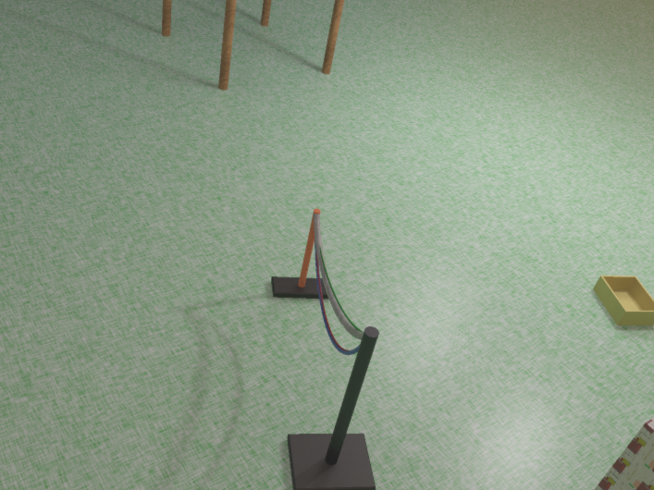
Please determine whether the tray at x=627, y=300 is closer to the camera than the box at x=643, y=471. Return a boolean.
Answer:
False
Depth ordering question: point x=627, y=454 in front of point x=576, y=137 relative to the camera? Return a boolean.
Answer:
True
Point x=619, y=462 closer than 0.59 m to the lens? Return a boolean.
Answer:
False
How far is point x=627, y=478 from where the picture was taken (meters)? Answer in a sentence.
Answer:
From the lens, point x=627, y=478 is about 1.10 m away.
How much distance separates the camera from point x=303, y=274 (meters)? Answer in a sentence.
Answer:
From where the picture was taken, point x=303, y=274 is about 1.40 m away.
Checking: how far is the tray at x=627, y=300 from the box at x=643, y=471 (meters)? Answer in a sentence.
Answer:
Measured point to point, the tray at x=627, y=300 and the box at x=643, y=471 are 0.61 m apart.
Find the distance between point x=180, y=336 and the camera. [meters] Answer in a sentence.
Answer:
Along the camera's viewing axis, point x=180, y=336 is 1.28 m out.
